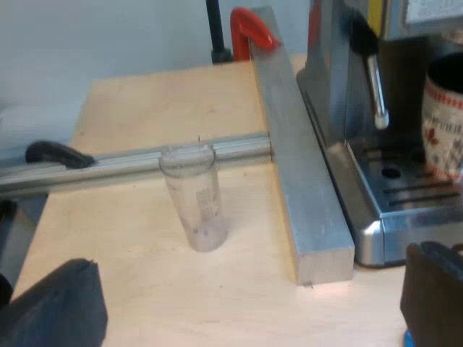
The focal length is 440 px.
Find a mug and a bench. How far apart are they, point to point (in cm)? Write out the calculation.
Mug: at (445, 120), depth ~ 36.4 cm
Bench: at (145, 116), depth ~ 67.5 cm
Gap across the image ~ 31.7 cm
Depth gap = 67.5 - 36.4 = 31.1 cm
Total distance = sqrt(gap across the image**2 + depth gap**2) = sqrt(31.7**2 + 31.1**2) = 44.4 cm
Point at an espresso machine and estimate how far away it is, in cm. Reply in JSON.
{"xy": [333, 72], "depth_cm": 43.4}
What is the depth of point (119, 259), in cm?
46.2
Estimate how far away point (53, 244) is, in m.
0.488
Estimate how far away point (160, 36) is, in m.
1.076
